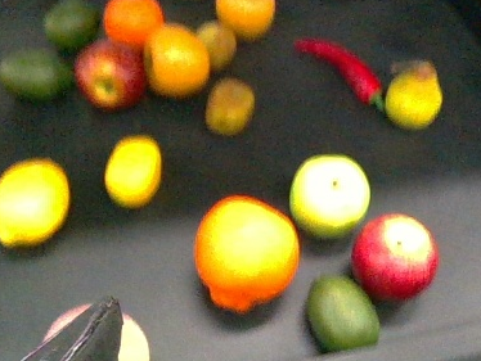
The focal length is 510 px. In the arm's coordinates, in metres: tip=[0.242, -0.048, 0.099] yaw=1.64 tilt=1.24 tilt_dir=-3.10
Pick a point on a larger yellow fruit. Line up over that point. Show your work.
Larger yellow fruit: pixel (28, 202)
Going straight down, the gripper lands: below the image
Gap right in the image ≈ -0.218 m
Gap up in the image ≈ 0.259 m
Image right, in the arm's axes = (cos(yaw), sin(yaw)) = (cos(1.64), sin(1.64)) = (-0.069, 0.998)
Image up, in the arm's axes = (-sin(yaw), cos(yaw)) = (-0.998, -0.069)
Move = gap right × image right + gap up × image up = -0.218 × (-0.069, 0.998) + 0.259 × (-0.998, -0.069) = (-0.243, -0.235) m
New position = tip + move = (0.242, -0.048) + (-0.243, -0.235) = (-0.001, -0.283) m
Distance to move = √((-0.243)² + (-0.235)²) = 0.338 m
Lined up already (within 0.02 m)? 0.338 ≥ 0.02, so no
